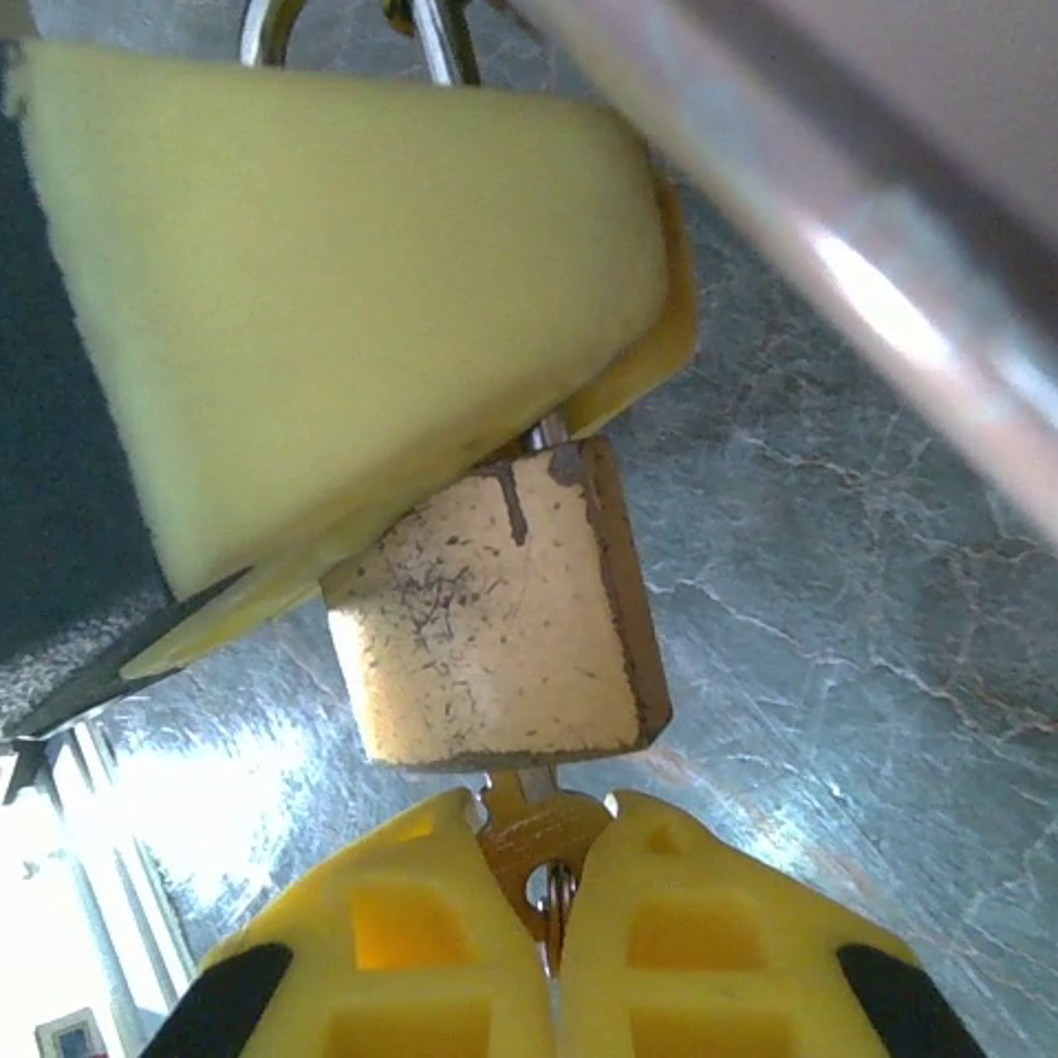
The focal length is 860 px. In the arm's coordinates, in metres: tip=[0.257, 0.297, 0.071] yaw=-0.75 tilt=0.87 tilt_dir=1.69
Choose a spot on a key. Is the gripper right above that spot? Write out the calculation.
Key: pixel (534, 834)
Going straight down, the gripper lands at: (791, 764)
Error right in the image ~ 0.007 m (measured parallel to the ground, though from here the point appears left of the landing spot)
Error up in the image ~ 0.005 m (measured parallel to the ground, though from here the point appears below the landing spot)
Image right, in the arm's axes = (cos(yaw), sin(yaw)) = (cos(-0.75), sin(-0.75)) = (0.732, -0.682)
Image up, in the arm's axes = (-sin(yaw), cos(yaw)) = (0.682, 0.732)
Move = error right * image right + error up * image up = 0.007 * (0.732, -0.682) + 0.005 * (0.682, 0.732) = (0.009, -0.001) m
New position = tip + move = (0.257, 0.297) + (0.009, -0.001) = (0.266, 0.296) m
Distance to move = sqrt(0.009**2 + (-0.001)**2) = 0.009 m
Lined up (within 0.02 m)? 0.009 < 0.02, so yes
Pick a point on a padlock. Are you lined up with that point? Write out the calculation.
Padlock: pixel (490, 629)
Going straight down, the gripper lands at: (791, 764)
Error right in the image ~ 0.011 m (measured parallel to the ground, though from here the point appears left of the landing spot)
Error up in the image ~ 0.024 m
Image right, in the arm's axes = (cos(yaw), sin(yaw)) = (cos(-0.75), sin(-0.75)) = (0.732, -0.682)
Image up, in the arm's axes = (-sin(yaw), cos(yaw)) = (0.682, 0.732)
Move = error right * image right + error up * image up = 0.011 * (0.732, -0.682) + 0.024 * (0.682, 0.732) = (0.024, 0.010) m
New position = tip + move = (0.257, 0.297) + (0.024, 0.010) = (0.281, 0.307) m
Distance to move = sqrt(0.024**2 + 0.010**2) = 0.026 m
Lined up (within 0.02 m)? 0.026 >= 0.02, so no
